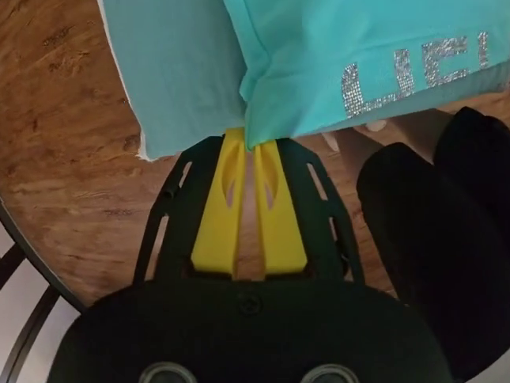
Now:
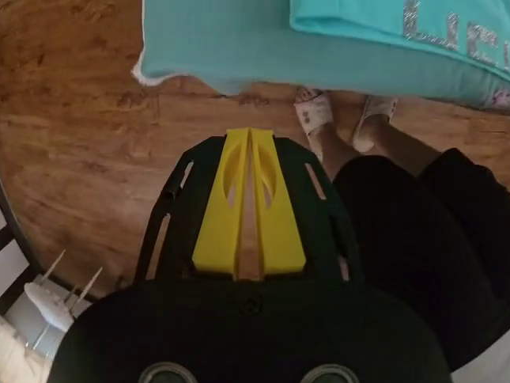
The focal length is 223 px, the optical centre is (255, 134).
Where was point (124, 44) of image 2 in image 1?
[112, 89]
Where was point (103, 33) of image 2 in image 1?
[90, 87]
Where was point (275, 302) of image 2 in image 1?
on the gripper
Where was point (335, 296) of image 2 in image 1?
on the gripper
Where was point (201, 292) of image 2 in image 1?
on the gripper
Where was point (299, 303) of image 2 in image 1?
on the gripper
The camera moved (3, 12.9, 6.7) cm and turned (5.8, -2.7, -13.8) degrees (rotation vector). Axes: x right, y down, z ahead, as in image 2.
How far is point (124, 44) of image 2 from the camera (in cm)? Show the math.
In image 1: (112, 89)
Lens distortion: too large to triangulate
Depth ≈ 66.2 cm
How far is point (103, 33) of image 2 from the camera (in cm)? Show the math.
In image 1: (90, 87)
Lens distortion: too large to triangulate
Depth ≈ 65.2 cm
